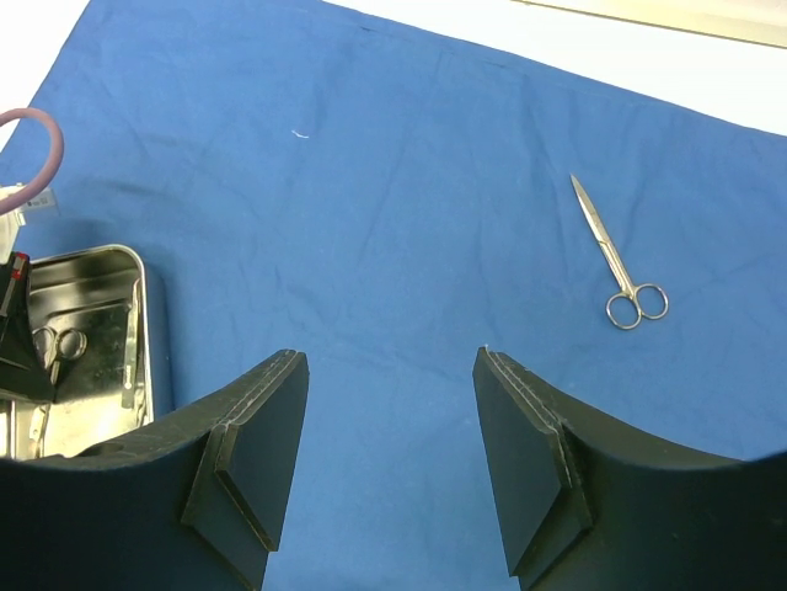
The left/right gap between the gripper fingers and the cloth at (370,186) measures 1.5cm to the left.
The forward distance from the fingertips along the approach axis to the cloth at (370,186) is 26.5cm.
